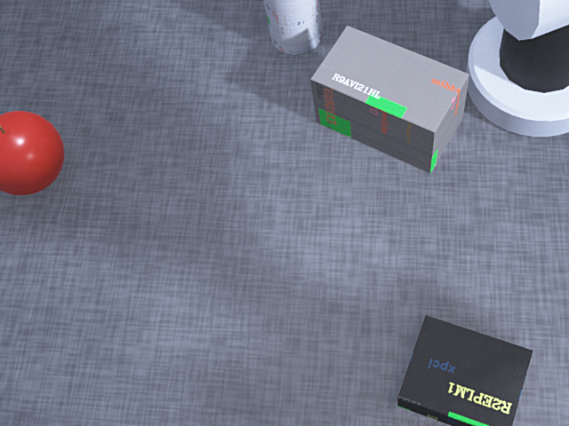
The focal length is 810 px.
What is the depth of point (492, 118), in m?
0.76
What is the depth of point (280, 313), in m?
0.70
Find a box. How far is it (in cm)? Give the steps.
Position in the image: (463, 376)
Opposite edges: (410, 361), (519, 397)
Size in the image = √((519 − 410)² + (397 − 361)²) = 115 px
Real size ≈ 8.7 cm
Distance from the camera = focal length × real size ÷ size in the image = 810 × 8.7 ÷ 115 = 61.3 cm
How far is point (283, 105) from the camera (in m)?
0.80
